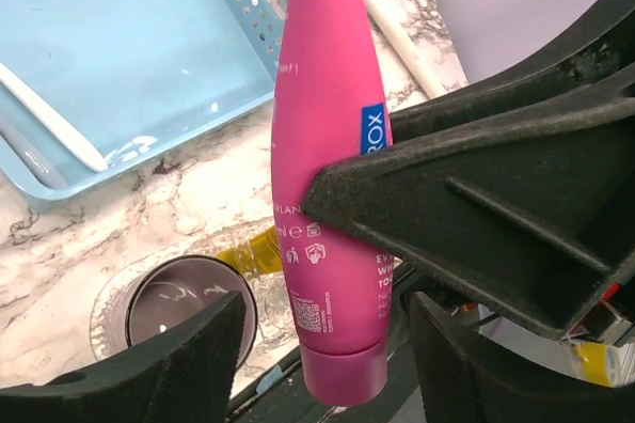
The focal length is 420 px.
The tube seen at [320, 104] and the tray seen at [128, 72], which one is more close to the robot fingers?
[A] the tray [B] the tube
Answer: [B]
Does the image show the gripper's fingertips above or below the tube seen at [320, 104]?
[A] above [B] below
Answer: [B]
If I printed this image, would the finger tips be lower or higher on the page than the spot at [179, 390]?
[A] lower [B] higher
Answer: [B]
